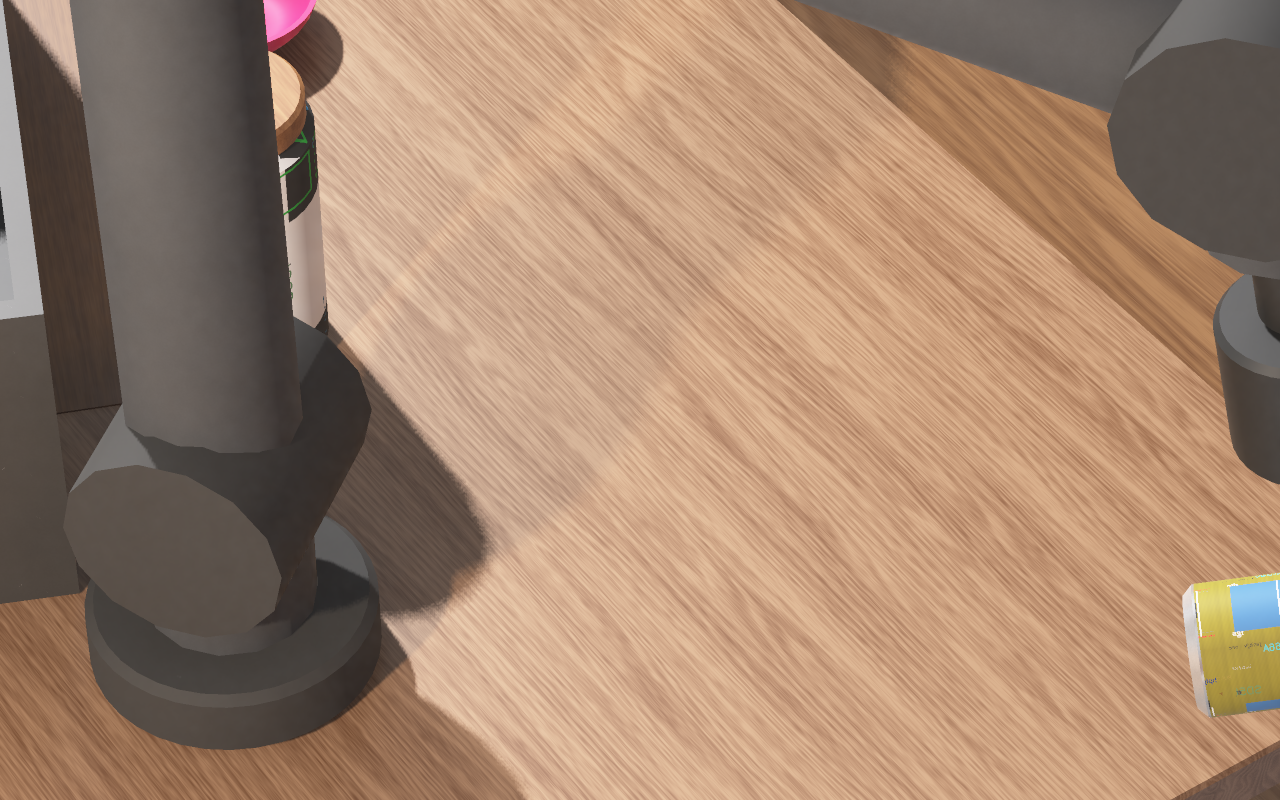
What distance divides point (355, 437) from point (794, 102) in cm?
42.4

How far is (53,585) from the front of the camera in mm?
2017

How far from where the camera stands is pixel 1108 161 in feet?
6.94

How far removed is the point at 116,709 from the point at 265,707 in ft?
0.24

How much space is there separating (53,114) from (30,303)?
370 mm

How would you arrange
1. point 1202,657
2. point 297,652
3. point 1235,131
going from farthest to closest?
point 297,652
point 1202,657
point 1235,131

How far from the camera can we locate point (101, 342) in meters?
2.14

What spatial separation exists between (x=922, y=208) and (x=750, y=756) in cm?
37.0

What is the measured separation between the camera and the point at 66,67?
2.29 meters

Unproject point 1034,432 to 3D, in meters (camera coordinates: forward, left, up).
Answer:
(2.097, -0.183, -0.015)

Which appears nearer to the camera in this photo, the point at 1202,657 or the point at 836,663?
the point at 1202,657

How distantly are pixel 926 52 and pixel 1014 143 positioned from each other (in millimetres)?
72

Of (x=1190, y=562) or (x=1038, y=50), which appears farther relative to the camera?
(x=1190, y=562)

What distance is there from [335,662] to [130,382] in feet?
0.56

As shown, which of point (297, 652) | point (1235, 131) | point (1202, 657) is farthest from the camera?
point (297, 652)

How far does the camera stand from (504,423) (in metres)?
2.10

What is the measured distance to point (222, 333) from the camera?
1.82m

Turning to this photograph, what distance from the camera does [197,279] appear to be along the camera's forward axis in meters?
1.80

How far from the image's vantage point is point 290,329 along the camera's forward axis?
185.9 centimetres

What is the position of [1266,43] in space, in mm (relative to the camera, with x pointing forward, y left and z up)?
(1529, -212, 121)

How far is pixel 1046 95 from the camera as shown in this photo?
213.9 centimetres

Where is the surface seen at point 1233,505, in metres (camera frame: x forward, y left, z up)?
(2.062, -0.271, -0.048)
